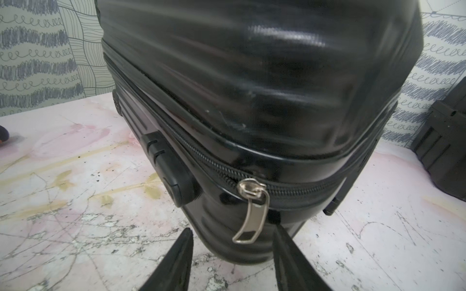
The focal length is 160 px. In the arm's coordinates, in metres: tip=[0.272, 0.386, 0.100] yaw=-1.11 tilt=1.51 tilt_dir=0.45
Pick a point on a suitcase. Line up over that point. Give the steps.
Suitcase: at (256, 93)
Spot straight below the gripper: (231, 235)
Gap right in the picture ≈ 0.000 m
Gap up in the picture ≈ 0.008 m
Picture right, in the arm's axes = (cos(yaw), sin(yaw)) = (cos(-1.11), sin(-1.11)) = (0.445, -0.896)
Picture up, in the arm's axes = (-sin(yaw), cos(yaw)) = (0.896, 0.445)
Move = gap right × picture right + gap up × picture up = 0.000 × (0.445, -0.896) + 0.008 × (0.896, 0.445) = (0.007, 0.004) m
New position = tip + move = (0.272, 0.386) + (0.007, 0.004) = (0.279, 0.390) m
Length of the move = √(0.007² + 0.004²) = 0.008 m
Lined up before moving (within 0.02 m)? 0.008 < 0.02, so yes
